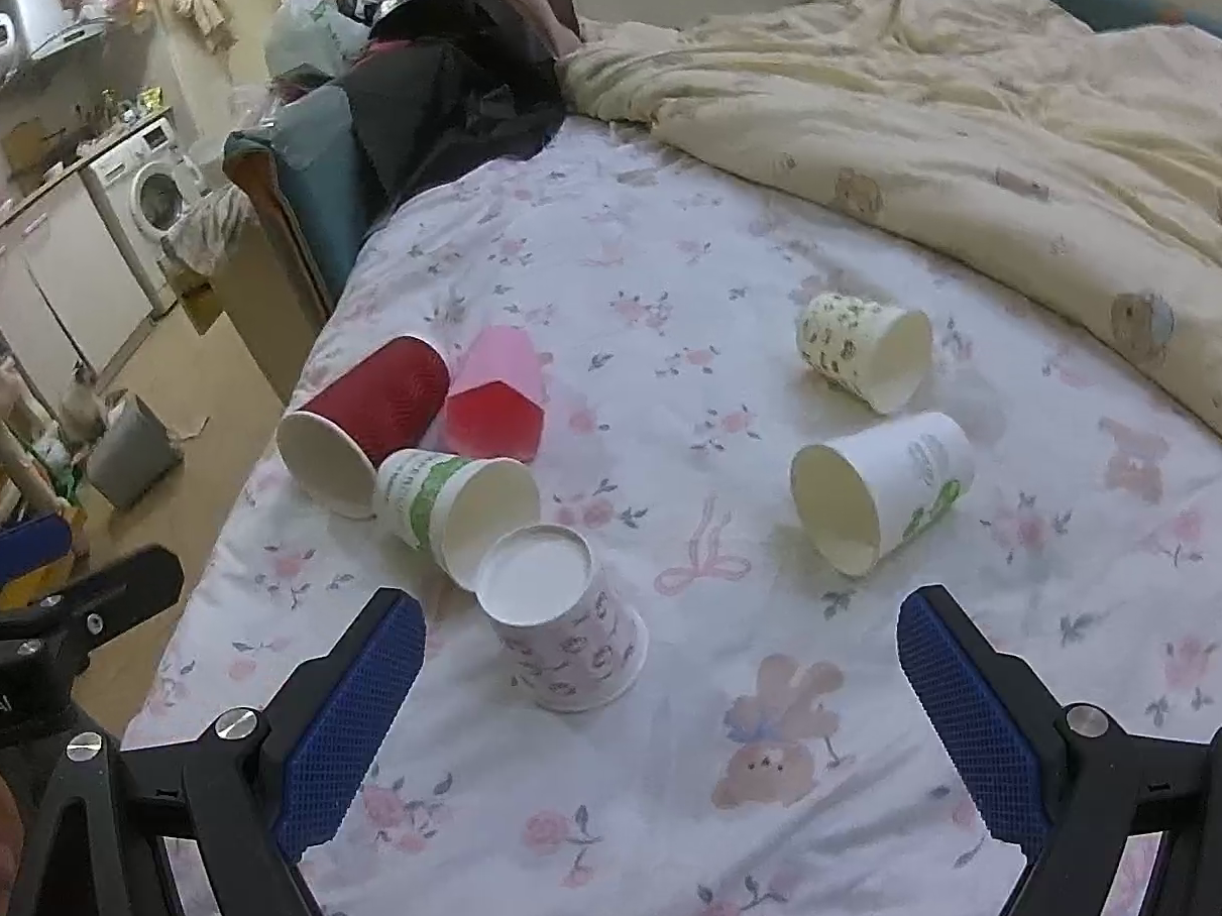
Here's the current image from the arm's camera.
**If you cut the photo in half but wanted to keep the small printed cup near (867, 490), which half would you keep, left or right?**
Right

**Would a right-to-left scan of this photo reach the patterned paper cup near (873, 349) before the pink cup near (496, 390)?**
Yes

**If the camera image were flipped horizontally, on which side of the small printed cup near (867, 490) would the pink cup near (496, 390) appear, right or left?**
Right

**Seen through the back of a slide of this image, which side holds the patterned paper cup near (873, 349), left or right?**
Left

